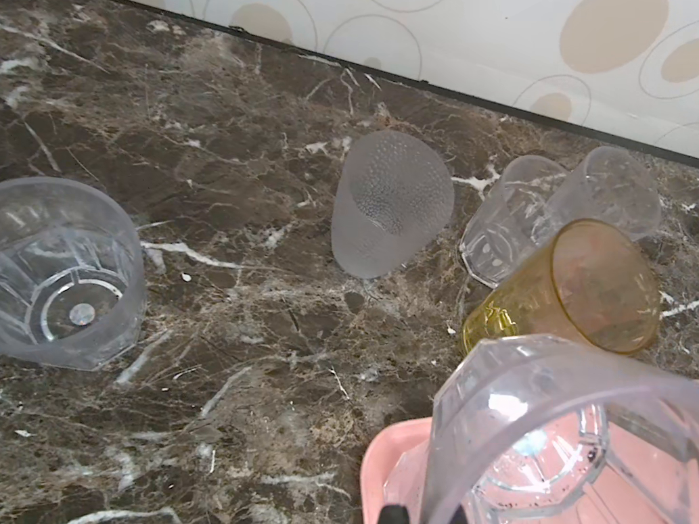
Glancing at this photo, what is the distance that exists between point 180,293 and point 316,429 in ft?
0.427

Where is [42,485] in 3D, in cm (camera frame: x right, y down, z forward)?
(-16.9, 11.9, 28.4)

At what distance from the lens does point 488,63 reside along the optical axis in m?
0.486

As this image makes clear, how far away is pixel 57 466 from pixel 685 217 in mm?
642

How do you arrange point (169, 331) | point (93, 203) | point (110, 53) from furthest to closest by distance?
point (110, 53), point (169, 331), point (93, 203)

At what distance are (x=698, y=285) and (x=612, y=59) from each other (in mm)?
260

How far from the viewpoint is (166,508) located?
290 millimetres

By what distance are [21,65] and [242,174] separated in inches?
6.54

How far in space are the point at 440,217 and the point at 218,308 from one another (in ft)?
0.555

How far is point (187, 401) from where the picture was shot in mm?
315

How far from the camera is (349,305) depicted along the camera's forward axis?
0.365 meters

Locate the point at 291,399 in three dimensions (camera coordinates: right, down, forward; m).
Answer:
(-0.038, 0.091, 0.329)

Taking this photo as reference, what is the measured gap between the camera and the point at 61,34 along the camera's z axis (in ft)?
1.293

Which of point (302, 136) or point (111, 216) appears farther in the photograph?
point (302, 136)

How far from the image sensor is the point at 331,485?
0.313 meters

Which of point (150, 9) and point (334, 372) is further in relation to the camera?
point (150, 9)

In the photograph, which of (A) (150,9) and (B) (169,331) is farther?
(A) (150,9)

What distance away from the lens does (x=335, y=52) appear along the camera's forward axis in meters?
0.483

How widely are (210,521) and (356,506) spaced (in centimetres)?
9.2

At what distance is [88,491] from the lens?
0.939 feet

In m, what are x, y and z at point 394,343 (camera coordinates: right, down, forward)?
(0.038, 0.061, 0.362)

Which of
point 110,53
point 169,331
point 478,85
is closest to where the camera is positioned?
point 169,331

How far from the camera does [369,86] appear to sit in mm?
455
